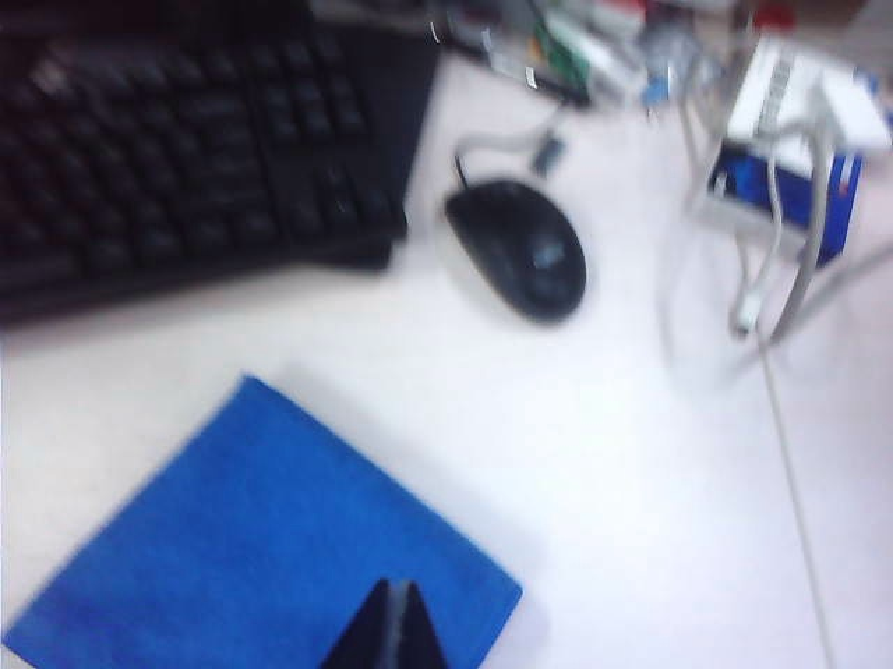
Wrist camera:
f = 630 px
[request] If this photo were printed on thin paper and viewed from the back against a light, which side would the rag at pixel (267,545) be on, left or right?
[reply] right
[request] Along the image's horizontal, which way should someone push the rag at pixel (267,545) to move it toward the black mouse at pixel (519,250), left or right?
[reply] right
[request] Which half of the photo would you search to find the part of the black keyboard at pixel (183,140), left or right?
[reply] left
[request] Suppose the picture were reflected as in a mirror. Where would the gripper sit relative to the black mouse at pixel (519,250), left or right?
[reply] right
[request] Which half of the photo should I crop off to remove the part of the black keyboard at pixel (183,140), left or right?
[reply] left
